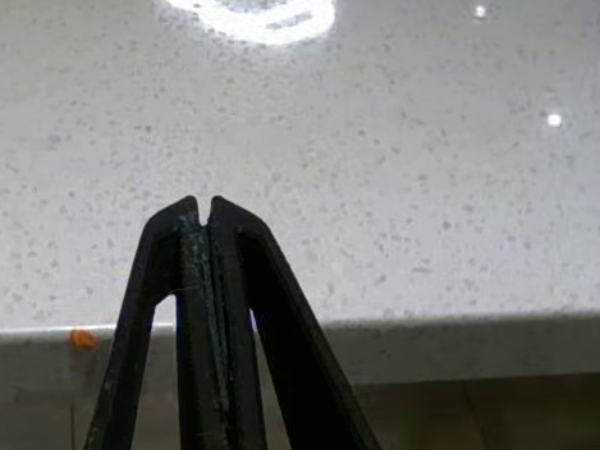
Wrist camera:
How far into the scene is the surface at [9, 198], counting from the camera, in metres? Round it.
0.29
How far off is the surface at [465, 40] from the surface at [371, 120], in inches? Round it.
3
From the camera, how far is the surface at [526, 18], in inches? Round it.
17
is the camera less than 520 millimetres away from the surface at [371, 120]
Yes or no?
yes
